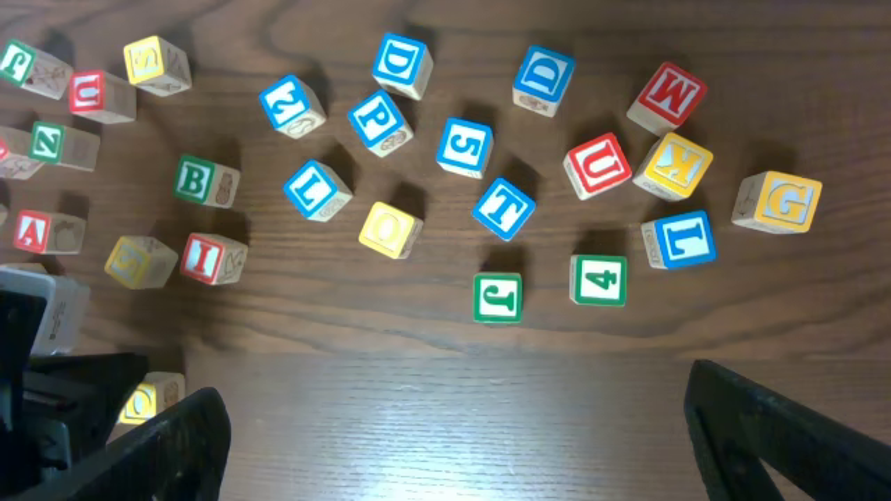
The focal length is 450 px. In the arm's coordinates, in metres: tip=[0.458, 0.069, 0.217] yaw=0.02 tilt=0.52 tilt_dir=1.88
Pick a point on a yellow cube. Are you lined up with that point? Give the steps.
Yellow cube: at (678, 159)
Spot straight below the gripper: (492, 324)
Error right in the image: about 0.112 m
Error up in the image: about 0.101 m
Image right, in the arm's axes = (cos(yaw), sin(yaw)) = (cos(0.02), sin(0.02)) = (1.000, 0.020)
Image up, in the arm's axes = (-sin(yaw), cos(yaw)) = (-0.020, 1.000)
Move = error right * image right + error up * image up = 0.112 * (1.000, 0.020) + 0.101 * (-0.020, 1.000) = (0.110, 0.103) m
Goal = tip + move = (0.458, 0.069) + (0.110, 0.103) = (0.568, 0.172) m
Distance to move = sqrt(0.110^2 + 0.103^2) = 0.151 m
Lined up (within 0.02 m)? 0.151 >= 0.02, so no
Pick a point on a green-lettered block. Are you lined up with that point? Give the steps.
Green-lettered block: at (496, 285)
Spot straight below the gripper: (492, 324)
Error right in the image: about 0.002 m
Error up in the image: about 0.025 m
Image right, in the arm's axes = (cos(yaw), sin(yaw)) = (cos(0.02), sin(0.02)) = (1.000, 0.020)
Image up, in the arm's axes = (-sin(yaw), cos(yaw)) = (-0.020, 1.000)
Move = error right * image right + error up * image up = 0.002 * (1.000, 0.020) + 0.025 * (-0.020, 1.000) = (0.002, 0.025) m
Goal = tip + move = (0.458, 0.069) + (0.002, 0.025) = (0.460, 0.094) m
Distance to move = sqrt(0.002^2 + 0.025^2) = 0.025 m
Lined up (within 0.02 m)? 0.025 >= 0.02, so no
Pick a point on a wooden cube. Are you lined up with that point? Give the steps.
Wooden cube: at (159, 74)
Spot straight below the gripper: (492, 324)
Error right in the image: about -0.240 m
Error up in the image: about 0.177 m
Image right, in the arm's axes = (cos(yaw), sin(yaw)) = (cos(0.02), sin(0.02)) = (1.000, 0.020)
Image up, in the arm's axes = (-sin(yaw), cos(yaw)) = (-0.020, 1.000)
Move = error right * image right + error up * image up = -0.240 * (1.000, 0.020) + 0.177 * (-0.020, 1.000) = (-0.244, 0.172) m
Goal = tip + move = (0.458, 0.069) + (-0.244, 0.172) = (0.214, 0.241) m
Distance to move = sqrt((-0.244)^2 + 0.172^2) = 0.299 m
Lined up (within 0.02 m)? 0.299 >= 0.02, so no
